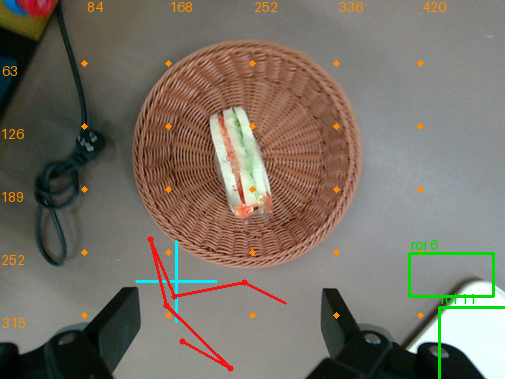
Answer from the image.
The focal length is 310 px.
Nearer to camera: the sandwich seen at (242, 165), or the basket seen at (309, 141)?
The sandwich, I think.
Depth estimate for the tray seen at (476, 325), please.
Roughly 48.4 centimetres.
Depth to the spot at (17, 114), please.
The spot at (17, 114) sits about 45.2 centimetres away.
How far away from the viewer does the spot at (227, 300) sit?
The camera is 49.7 centimetres from the spot at (227, 300).
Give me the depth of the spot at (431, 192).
Depth: 45.0 centimetres.
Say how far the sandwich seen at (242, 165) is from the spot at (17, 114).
35.3 centimetres
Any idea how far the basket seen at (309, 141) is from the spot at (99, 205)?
About 32.8 centimetres.
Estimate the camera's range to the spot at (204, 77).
Its depth is about 40.5 centimetres.
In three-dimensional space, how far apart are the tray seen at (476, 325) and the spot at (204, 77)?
Just about 56.0 centimetres.
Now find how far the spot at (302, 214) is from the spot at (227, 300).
Roughly 18.9 centimetres in a straight line.
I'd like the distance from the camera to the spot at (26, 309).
That's 51.4 centimetres.
